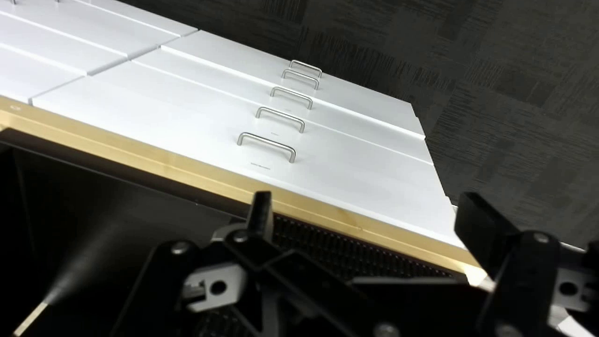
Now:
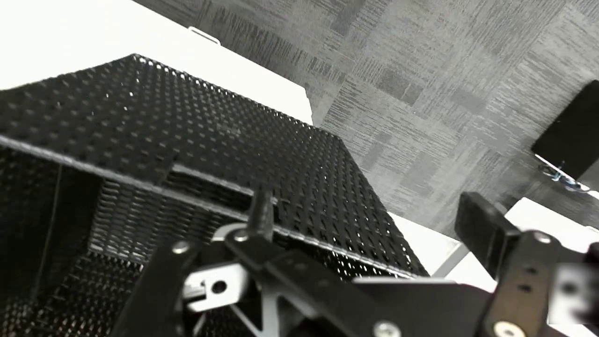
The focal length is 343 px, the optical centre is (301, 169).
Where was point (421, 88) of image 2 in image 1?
[552, 85]
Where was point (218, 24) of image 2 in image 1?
[316, 49]
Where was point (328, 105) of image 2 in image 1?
[436, 116]
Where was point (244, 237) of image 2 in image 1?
on the gripper
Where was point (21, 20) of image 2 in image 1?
[159, 93]
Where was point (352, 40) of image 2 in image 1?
[463, 44]
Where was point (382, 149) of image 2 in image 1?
[503, 157]
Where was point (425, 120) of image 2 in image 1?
[558, 121]
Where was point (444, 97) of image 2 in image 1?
[585, 92]
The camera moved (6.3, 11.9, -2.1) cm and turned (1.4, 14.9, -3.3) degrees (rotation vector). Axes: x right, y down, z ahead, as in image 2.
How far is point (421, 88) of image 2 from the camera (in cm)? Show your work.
Match in image 1: (552, 85)
Lens distortion: small
With the camera's turn undone = (552, 85) rotated by (-1.4, -14.9, 3.3) degrees = (437, 115)
Parallax in y = 115 - 88 = 27 px
Pixels from centre = 115 - 169 = -54 px
Depth = (focal length · move down - pixels from centre · move ahead) / parallax = (343 · 11.9 - (-54) · (-2.1)) / 27 = (4081.7 - 113.4) / 27 = 3968.3 / 27 = 147.0 cm
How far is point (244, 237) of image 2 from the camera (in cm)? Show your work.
Match in image 1: it moves with the camera, so can't triangulate
Depth ≈ 11.5 cm
